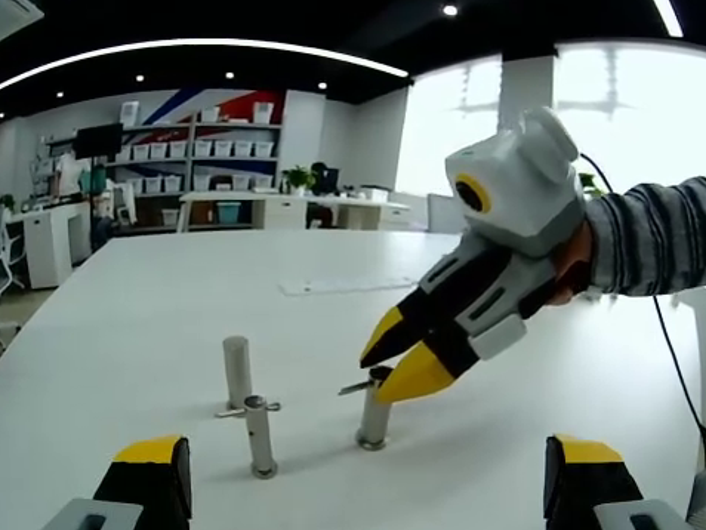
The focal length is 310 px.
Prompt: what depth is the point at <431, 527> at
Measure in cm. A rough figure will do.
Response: 14 centimetres

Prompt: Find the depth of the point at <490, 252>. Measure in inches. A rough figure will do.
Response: 8 inches

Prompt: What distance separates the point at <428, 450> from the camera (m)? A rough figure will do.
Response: 0.20 metres

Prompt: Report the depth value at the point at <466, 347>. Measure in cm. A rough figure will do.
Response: 17 centimetres

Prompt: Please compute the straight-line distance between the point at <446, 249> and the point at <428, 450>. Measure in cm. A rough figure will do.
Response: 95 centimetres

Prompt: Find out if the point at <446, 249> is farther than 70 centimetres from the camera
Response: yes

